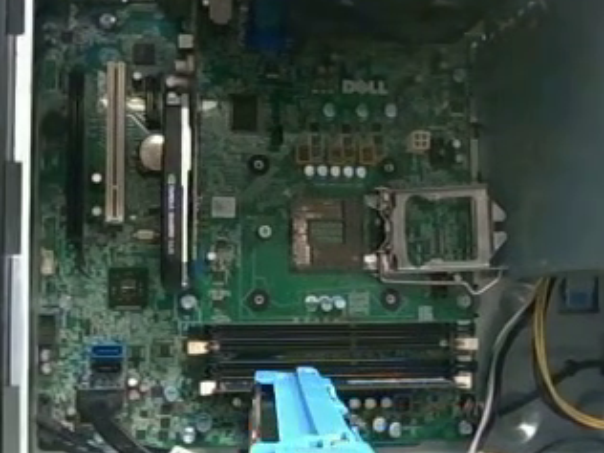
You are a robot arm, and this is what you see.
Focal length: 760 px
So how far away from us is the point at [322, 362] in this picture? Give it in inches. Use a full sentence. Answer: The camera sees the point at [322, 362] at a depth of 16.2 in.
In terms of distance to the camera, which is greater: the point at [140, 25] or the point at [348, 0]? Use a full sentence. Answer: Of the point at [140, 25] and the point at [348, 0], the one with the larger depth is the point at [140, 25].
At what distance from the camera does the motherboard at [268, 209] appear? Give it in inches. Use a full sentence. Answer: From where the picture was taken, the motherboard at [268, 209] is about 16.6 in away.
